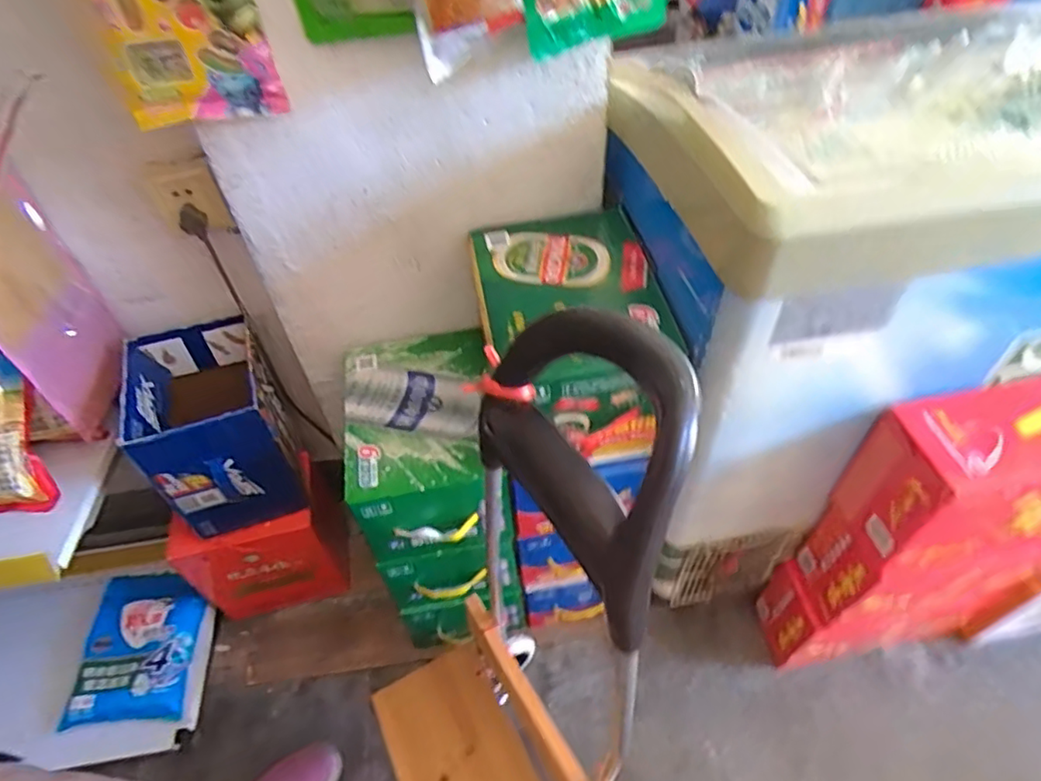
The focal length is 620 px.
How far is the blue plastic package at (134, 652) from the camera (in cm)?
113.8
